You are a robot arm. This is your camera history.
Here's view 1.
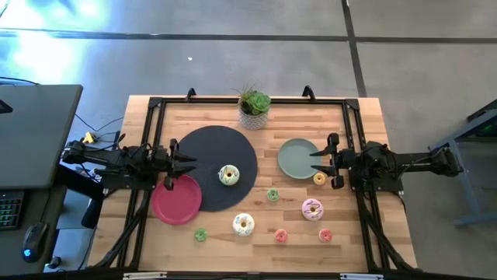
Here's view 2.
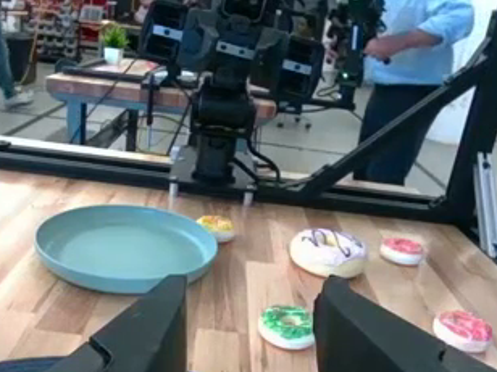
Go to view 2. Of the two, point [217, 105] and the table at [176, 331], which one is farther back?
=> Point [217, 105].
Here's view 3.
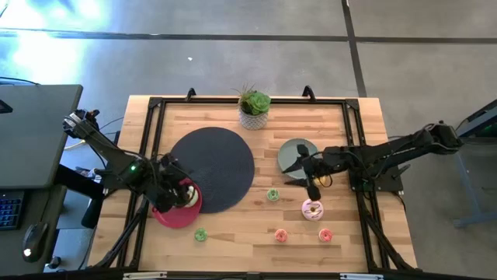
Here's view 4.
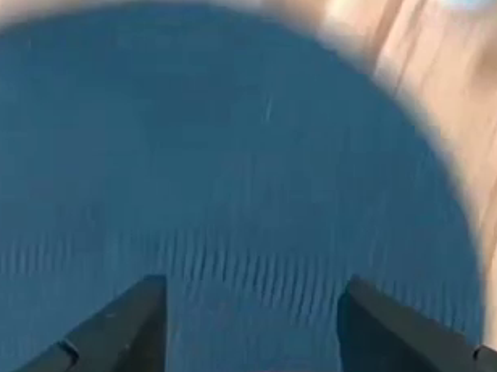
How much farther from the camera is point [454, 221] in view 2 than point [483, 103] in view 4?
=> 486 mm.
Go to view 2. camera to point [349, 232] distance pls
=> 719 mm.
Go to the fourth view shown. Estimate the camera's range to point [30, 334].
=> 263 mm.
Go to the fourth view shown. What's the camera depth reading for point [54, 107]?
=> 323 mm.
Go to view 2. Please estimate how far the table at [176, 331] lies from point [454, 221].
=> 798 mm.
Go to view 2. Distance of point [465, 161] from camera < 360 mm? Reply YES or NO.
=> NO.
